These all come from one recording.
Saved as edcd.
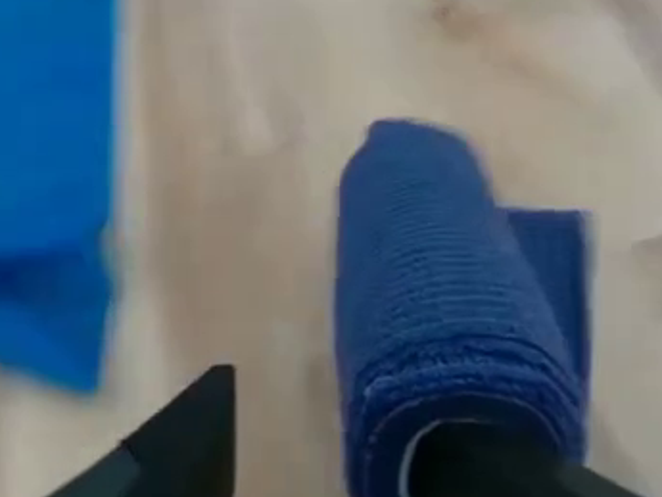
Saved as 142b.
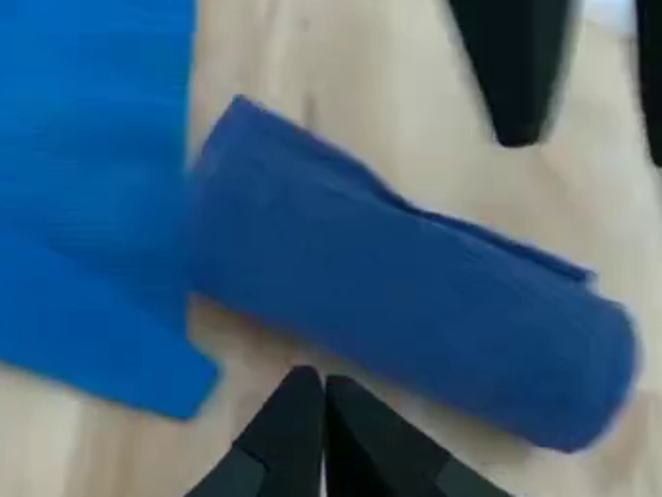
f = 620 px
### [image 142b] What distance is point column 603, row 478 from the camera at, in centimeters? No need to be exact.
17

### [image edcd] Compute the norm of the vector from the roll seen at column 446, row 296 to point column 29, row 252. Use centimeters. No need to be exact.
15

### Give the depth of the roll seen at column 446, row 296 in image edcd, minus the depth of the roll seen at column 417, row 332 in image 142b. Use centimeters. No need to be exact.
-5

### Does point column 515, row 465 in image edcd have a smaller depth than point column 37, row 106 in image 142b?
yep

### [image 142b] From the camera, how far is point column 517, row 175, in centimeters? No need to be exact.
21

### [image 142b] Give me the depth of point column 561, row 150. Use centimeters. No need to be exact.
22

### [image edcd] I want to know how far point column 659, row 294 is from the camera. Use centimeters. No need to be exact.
17

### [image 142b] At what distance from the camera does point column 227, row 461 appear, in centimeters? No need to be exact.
7

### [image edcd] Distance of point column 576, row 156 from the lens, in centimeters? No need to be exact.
20

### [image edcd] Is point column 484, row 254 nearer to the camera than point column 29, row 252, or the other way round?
point column 484, row 254

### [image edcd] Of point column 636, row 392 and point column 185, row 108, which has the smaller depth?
point column 636, row 392

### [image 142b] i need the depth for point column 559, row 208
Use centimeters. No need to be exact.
21

